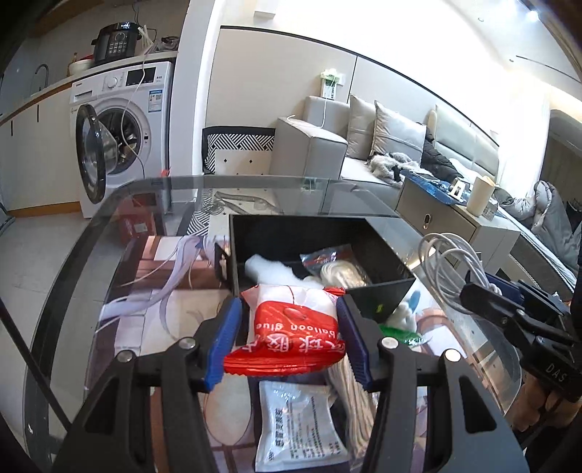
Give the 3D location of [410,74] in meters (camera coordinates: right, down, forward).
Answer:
(1.075, -1.497, 1.347)

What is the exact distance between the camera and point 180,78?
740 millimetres

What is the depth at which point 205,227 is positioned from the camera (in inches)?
13.55

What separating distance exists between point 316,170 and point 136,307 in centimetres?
91.3

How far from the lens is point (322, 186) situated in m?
0.614

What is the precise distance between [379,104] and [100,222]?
1569 mm

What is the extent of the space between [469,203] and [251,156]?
4.758ft

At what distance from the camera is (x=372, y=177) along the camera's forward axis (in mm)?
1122

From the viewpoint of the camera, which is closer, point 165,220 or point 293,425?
point 293,425

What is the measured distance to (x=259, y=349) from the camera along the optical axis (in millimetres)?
90

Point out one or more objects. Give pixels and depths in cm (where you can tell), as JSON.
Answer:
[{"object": "white sachet", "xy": [298, 422], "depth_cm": 13.3}, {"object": "black box", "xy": [382, 291], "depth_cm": 19.2}, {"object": "red-and-white balloon glue packet", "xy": [291, 328], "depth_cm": 9.7}, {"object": "glass table", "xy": [91, 262]}]

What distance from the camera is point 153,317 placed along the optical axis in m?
0.194

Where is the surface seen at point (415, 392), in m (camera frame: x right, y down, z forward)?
(0.040, 0.047, 0.050)

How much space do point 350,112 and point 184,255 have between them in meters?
1.515

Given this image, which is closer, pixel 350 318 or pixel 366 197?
pixel 350 318

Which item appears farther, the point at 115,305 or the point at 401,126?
the point at 401,126

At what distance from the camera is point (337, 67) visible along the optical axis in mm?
1277

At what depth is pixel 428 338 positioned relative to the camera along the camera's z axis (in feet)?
0.731
